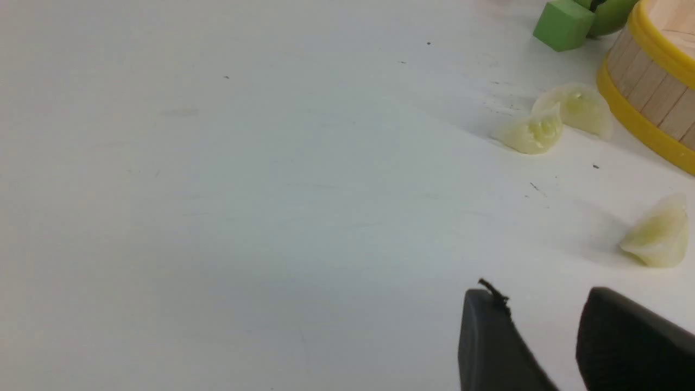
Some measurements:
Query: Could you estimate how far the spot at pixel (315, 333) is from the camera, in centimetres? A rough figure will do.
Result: The camera is 22 centimetres from the spot at pixel (315, 333).
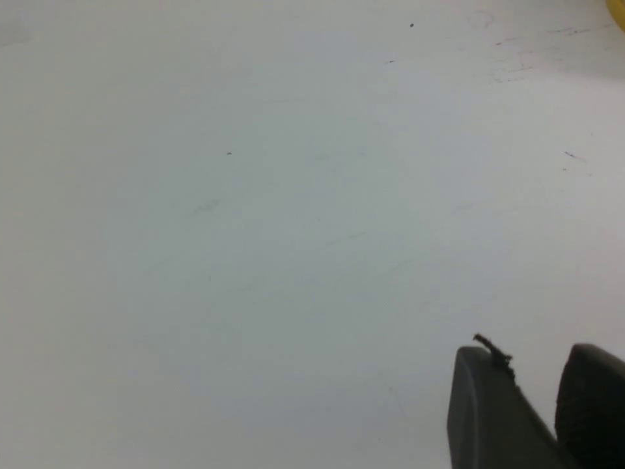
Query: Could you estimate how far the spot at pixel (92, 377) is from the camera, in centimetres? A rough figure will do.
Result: The camera is 31 centimetres from the spot at pixel (92, 377).
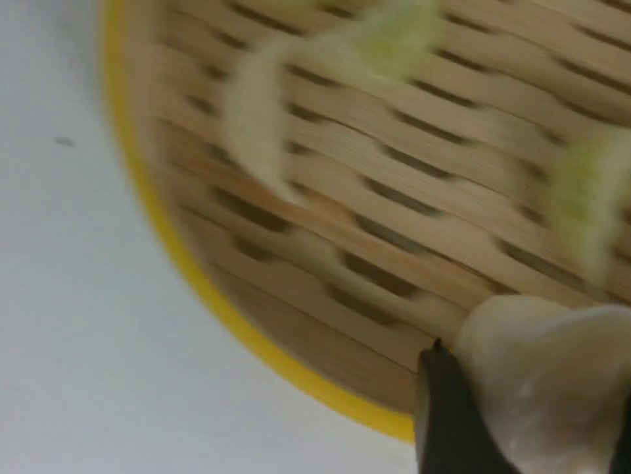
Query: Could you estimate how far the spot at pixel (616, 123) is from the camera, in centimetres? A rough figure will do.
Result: The camera is 21 centimetres from the spot at pixel (616, 123).
